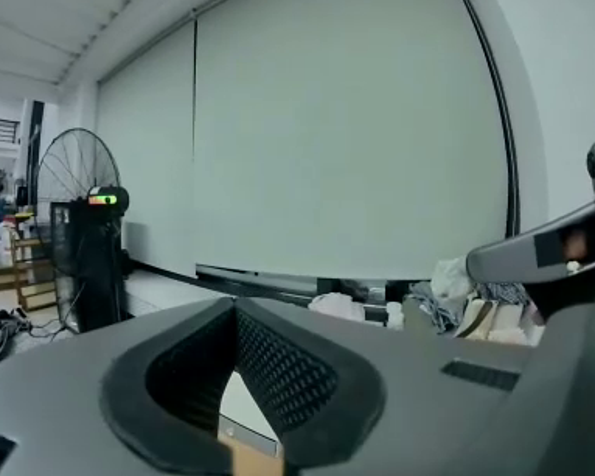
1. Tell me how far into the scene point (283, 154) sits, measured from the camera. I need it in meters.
1.17 m
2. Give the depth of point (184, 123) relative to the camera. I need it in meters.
1.36 m
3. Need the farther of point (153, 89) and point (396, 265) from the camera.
Point (153, 89)
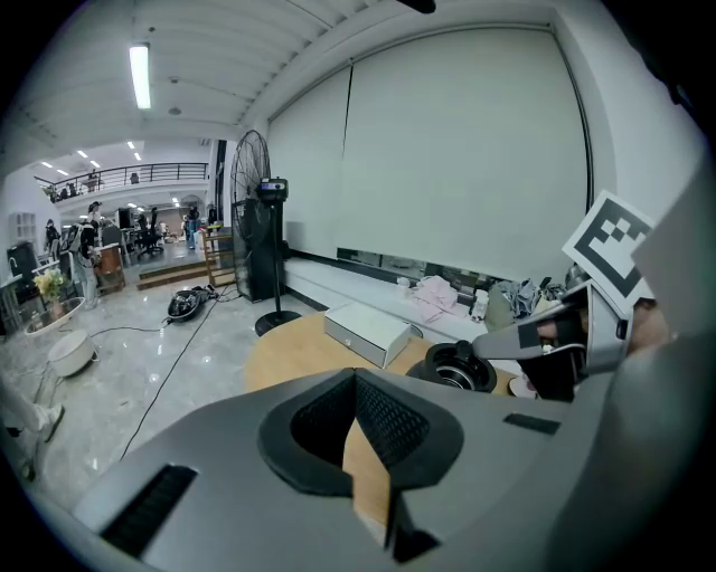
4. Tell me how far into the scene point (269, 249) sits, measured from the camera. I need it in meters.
1.61 m
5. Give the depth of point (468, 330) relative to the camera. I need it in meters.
0.80 m
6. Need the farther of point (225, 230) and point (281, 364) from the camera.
Point (225, 230)
